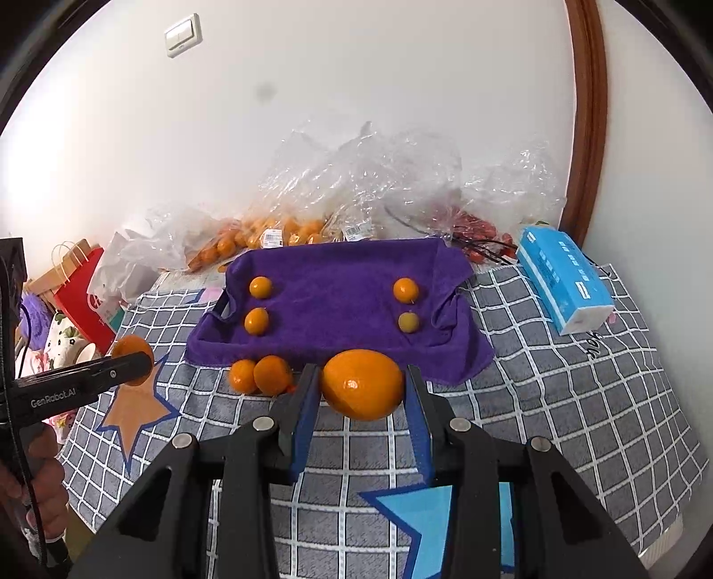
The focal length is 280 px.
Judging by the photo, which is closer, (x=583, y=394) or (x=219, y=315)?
(x=583, y=394)

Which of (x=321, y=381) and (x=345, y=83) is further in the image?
(x=345, y=83)

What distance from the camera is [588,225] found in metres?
0.44

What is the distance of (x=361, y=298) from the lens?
0.37m

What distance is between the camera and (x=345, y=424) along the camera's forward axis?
0.823ft

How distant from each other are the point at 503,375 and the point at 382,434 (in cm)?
14.3

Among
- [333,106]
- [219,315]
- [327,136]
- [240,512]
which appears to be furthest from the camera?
[327,136]

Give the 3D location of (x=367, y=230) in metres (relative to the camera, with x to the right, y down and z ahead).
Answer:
(0.009, -0.115, 0.427)

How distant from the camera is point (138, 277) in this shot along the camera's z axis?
52.9 centimetres

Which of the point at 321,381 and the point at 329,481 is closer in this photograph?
the point at 321,381

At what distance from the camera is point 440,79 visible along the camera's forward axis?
0.35m

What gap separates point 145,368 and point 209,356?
162mm

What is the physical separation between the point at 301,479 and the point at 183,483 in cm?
20.3

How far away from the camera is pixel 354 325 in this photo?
0.34 meters

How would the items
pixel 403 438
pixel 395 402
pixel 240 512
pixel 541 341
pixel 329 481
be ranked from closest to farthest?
pixel 240 512
pixel 395 402
pixel 329 481
pixel 403 438
pixel 541 341

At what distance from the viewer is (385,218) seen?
16.26 inches

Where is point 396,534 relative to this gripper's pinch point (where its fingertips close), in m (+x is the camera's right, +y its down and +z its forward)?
(0.027, 0.153, 0.036)

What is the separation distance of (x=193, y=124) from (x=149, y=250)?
0.29 m

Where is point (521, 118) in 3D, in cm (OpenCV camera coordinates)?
(30.9, -35.9, 37.6)

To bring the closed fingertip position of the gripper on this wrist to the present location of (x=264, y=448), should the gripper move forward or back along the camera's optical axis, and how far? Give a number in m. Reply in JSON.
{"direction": "back", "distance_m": 0.061}

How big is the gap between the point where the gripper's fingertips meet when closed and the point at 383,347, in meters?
0.18

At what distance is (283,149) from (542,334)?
1.529ft

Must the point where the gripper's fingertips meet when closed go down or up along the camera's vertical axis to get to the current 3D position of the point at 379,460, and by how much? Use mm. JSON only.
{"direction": "down", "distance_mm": 107}

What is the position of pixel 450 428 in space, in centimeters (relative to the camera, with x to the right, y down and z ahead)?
(2.7, 3.8, 7.5)

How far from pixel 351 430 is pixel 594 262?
1.998ft

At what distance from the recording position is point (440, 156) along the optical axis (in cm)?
31.5

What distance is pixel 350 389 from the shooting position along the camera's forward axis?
0.342ft
